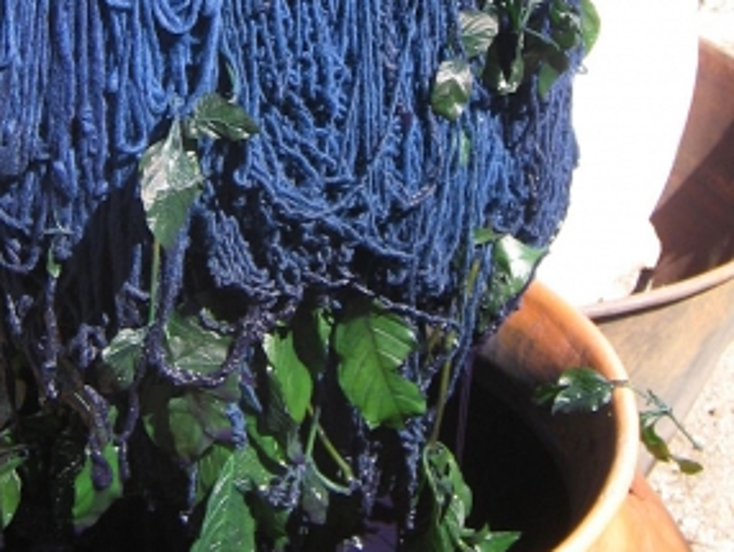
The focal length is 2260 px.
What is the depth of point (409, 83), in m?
1.252
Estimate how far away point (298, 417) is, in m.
1.323
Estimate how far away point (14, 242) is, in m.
1.260
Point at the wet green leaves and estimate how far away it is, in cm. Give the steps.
Position in the image: (601, 396)
Opposite edges: (540, 386), (696, 450)
Apparent size = √((696 − 540)² + (450 − 386)²) = 169 px
True size ≈ 10.4 cm
Depth = focal length × true size / apparent size = 2260 × 10.4 / 169 = 139.1 cm
